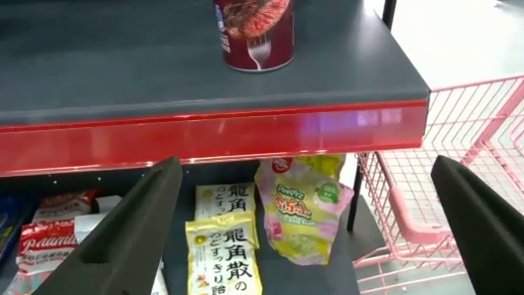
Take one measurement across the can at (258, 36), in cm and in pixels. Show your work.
True size ≈ 6.5 cm
Opposite edges: (220, 36), (293, 36)
Apparent size = 293 - 220 = 73 px
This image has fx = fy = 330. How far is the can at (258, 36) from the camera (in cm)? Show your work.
Distance = focal length × true size / apparent size = 330 × 6.5 / 73 = 29.4 cm
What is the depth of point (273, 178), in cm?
65.4
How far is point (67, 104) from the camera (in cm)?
27.7
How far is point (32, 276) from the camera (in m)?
0.59
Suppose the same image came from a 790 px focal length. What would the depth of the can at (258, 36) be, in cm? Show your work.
Distance = focal length × true size / apparent size = 790 × 6.5 / 73 = 70.3 cm
